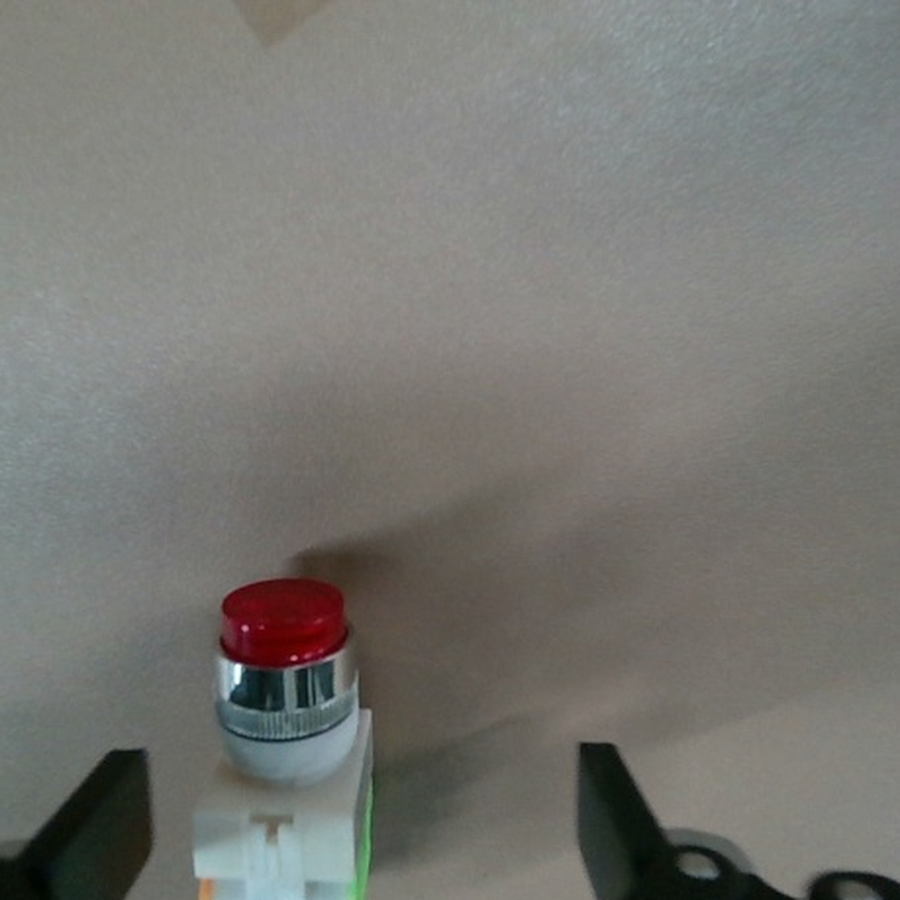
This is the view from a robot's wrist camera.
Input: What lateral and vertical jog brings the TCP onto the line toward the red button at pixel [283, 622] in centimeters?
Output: 1.3 centimetres left and 3.8 centimetres up
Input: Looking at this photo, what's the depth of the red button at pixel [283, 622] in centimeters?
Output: 13.8 centimetres
